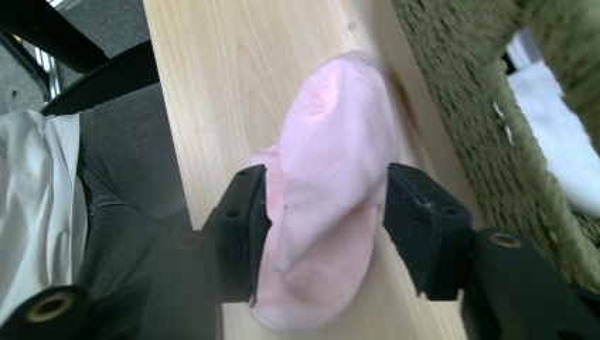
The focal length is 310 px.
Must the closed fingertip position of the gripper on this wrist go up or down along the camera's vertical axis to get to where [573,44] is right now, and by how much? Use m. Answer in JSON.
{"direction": "up", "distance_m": 0.035}

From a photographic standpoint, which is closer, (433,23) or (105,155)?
(433,23)

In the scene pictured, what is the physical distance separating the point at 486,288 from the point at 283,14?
0.21 metres

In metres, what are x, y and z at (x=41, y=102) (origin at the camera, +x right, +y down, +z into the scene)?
(-1.019, -0.264, 1.207)

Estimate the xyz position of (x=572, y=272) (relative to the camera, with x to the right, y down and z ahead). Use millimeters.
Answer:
(92, 35, 103)

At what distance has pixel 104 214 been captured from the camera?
32.6cm

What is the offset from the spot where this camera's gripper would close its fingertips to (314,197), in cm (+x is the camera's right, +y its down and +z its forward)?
(-0.1, 0.7, 3.6)

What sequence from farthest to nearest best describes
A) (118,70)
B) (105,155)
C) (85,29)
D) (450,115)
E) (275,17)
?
(85,29) → (118,70) → (105,155) → (275,17) → (450,115)

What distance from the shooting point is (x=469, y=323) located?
7.0cm

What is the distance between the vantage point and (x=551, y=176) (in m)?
0.10

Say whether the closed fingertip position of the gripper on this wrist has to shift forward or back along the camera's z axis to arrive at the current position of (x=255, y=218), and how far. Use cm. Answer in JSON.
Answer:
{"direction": "back", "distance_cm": 2.9}

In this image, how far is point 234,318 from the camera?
20.2 cm

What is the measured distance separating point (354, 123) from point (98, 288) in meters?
0.31

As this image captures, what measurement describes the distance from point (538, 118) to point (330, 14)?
141 mm

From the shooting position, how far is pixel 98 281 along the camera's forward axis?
0.30 m

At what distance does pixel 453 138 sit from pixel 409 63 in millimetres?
56

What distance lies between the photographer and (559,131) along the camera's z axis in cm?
14.4

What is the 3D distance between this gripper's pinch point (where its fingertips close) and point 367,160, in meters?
0.04

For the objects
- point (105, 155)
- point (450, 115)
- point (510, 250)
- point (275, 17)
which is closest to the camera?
point (510, 250)

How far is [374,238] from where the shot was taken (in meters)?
0.18

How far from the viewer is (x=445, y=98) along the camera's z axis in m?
0.17

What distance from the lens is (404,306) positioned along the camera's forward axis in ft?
0.57

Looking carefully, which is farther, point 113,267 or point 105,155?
point 105,155

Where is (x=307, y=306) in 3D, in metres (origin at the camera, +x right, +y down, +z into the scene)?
(0.005, 0.077, 0.174)

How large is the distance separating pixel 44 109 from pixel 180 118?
45.9cm

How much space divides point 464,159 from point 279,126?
11.5 cm

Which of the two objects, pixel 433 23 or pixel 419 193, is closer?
pixel 419 193
